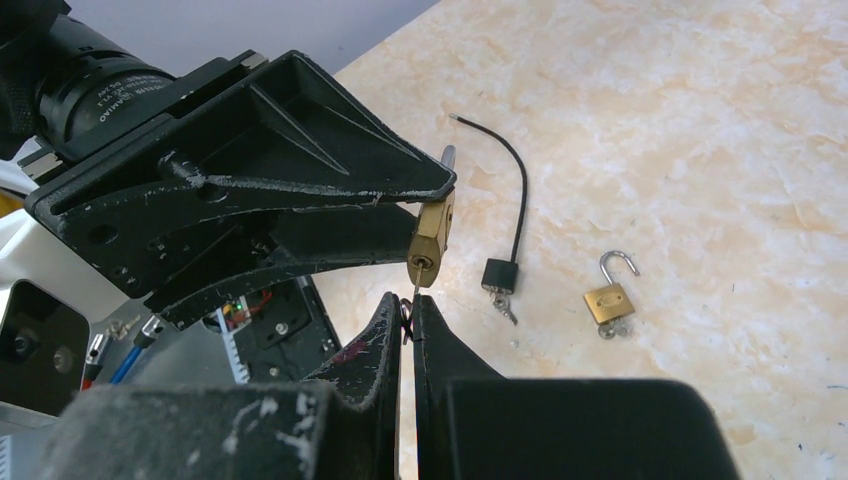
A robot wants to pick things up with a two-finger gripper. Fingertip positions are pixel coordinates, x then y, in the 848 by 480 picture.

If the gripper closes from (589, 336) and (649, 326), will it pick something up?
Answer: No

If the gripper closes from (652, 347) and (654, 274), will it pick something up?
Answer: No

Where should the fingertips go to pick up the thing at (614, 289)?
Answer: [[579, 316], [637, 293]]

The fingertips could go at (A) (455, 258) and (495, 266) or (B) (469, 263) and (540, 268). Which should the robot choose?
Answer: B

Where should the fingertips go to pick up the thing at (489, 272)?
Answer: [[472, 268], [534, 285]]

